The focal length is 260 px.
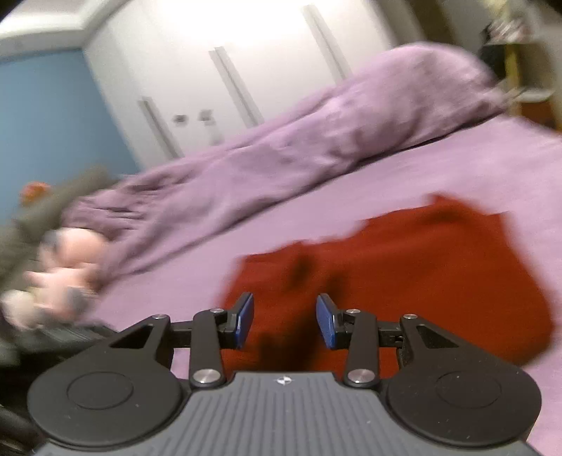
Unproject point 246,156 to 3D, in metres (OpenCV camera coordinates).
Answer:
(-0.098, -0.209, 0.645)

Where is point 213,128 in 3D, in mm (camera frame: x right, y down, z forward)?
(-603, -930, 2028)

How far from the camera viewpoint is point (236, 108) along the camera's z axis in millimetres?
1921

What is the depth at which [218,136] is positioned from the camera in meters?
2.065

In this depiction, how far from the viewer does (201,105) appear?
1.913m

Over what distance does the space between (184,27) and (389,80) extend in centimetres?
202.7

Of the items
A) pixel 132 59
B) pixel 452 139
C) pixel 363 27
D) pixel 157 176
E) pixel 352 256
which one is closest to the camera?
pixel 352 256

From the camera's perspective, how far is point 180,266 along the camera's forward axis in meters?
0.592

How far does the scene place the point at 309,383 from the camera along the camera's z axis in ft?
0.179

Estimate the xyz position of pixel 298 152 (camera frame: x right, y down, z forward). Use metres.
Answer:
(0.034, -0.200, 0.592)

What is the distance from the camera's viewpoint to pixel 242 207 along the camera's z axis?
0.616 meters

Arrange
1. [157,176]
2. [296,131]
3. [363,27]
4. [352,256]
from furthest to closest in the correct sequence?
[363,27], [157,176], [296,131], [352,256]

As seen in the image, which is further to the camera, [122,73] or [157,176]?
[122,73]

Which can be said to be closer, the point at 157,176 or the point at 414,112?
the point at 414,112

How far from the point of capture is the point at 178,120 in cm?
199.5

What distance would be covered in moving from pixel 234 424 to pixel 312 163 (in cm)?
57.5

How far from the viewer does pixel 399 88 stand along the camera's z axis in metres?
0.472

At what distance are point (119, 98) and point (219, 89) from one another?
3.475 ft

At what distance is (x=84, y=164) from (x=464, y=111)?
7.871 feet

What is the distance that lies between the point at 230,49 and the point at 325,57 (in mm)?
743

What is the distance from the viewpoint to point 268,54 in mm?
1654

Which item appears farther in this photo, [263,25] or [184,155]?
[184,155]

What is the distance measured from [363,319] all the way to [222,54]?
2.229m
